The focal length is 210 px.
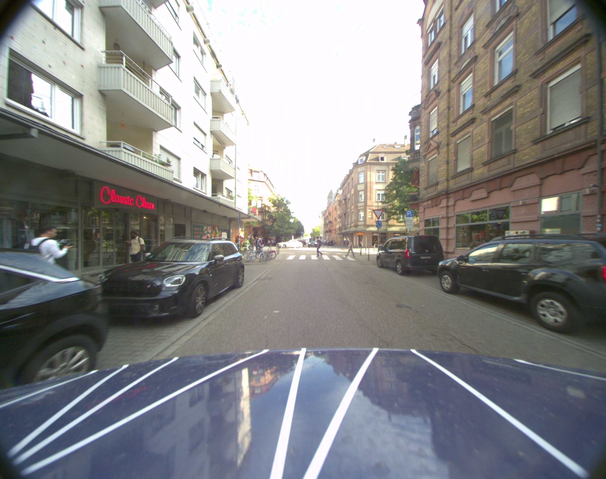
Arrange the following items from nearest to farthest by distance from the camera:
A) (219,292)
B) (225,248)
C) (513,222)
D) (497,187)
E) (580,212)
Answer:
(219,292), (225,248), (580,212), (513,222), (497,187)

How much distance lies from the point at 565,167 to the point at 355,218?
32978 millimetres

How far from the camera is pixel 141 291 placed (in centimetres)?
355

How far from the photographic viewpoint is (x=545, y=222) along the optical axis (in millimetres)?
8146

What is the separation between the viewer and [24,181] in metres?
5.58

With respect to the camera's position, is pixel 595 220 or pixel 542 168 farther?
pixel 542 168

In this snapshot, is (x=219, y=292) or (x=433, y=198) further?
(x=433, y=198)

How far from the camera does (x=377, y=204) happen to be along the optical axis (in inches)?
1520

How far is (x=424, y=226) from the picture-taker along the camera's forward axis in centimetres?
1615

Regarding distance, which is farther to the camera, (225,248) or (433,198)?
(433,198)

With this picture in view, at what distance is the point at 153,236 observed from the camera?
10709 millimetres

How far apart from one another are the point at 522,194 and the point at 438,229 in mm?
5714

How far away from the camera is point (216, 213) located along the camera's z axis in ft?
52.8

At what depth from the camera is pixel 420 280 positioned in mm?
9270

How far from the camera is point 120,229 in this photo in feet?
36.9

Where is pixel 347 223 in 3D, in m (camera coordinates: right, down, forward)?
(9.95, -4.14, 49.07)

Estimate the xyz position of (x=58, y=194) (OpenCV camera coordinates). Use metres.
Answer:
(-7.34, -1.42, 6.35)

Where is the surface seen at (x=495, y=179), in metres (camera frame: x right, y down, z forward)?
(8.94, -2.88, 9.95)

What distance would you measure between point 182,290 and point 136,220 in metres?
9.33

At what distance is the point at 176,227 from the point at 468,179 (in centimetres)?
1698

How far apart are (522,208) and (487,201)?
6.76 feet

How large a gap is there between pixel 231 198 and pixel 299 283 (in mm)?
11154

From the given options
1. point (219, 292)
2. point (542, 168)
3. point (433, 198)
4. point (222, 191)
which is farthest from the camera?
point (222, 191)
